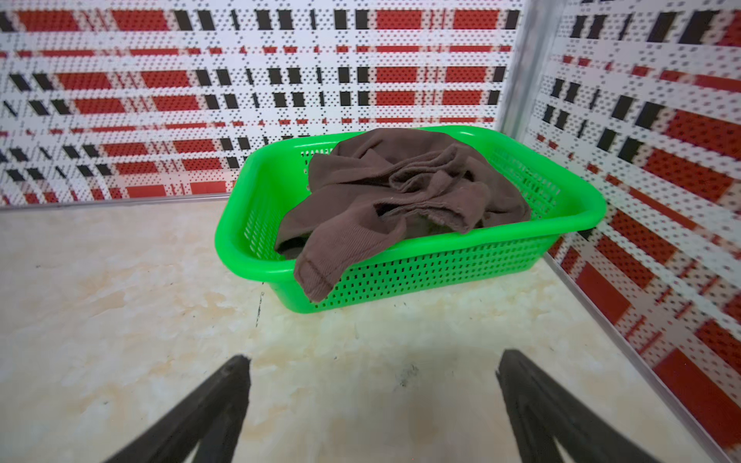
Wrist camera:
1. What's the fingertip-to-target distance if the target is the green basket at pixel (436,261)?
6.7 in
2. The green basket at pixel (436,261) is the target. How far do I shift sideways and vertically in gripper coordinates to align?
2.4 in to the right, then 2.0 in down
